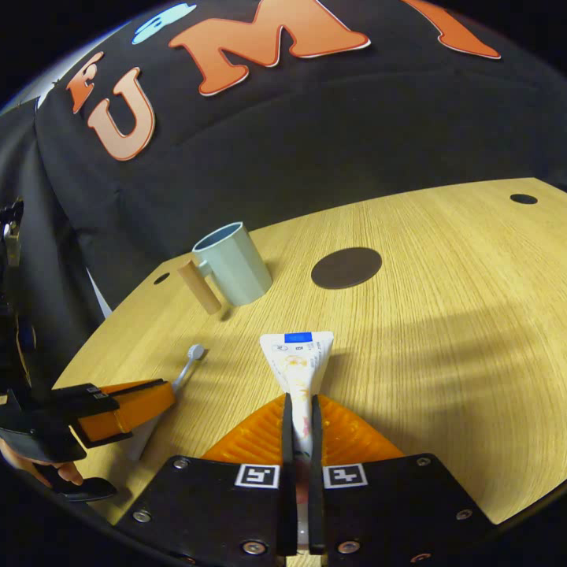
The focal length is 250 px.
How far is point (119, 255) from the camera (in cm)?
59.1
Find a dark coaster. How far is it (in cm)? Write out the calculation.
Position in the image: (350, 264)
Endpoints: (311, 277), (381, 259)
Size in pixels = sqrt((381 - 311)**2 + (277 - 259)**2) = 72 px
True size ~ 8.2 cm
Depth = focal length * true size / size in pixels = 250 * 8.2 / 72 = 28.5 cm
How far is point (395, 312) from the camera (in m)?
0.195
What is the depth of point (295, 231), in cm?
43.5
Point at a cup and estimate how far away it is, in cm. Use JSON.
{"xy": [224, 250], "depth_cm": 25.0}
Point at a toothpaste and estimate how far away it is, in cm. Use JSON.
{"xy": [298, 351], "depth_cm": 14.9}
